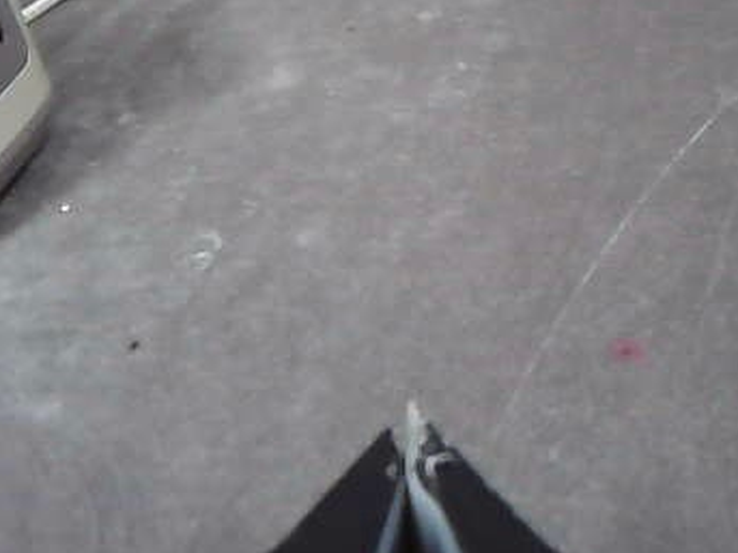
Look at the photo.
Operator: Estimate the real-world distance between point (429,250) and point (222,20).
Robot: The segment joining point (429,250) and point (222,20) has a length of 260 mm.
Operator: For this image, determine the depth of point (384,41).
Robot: As far as I can tell, point (384,41) is 483 mm from the camera.
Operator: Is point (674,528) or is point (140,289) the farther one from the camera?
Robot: Between point (674,528) and point (140,289), the object deeper in the scene is point (140,289).
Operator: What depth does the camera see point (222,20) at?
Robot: The range from the camera to point (222,20) is 540 mm.
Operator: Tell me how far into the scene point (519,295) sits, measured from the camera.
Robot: The camera sees point (519,295) at a depth of 314 mm.
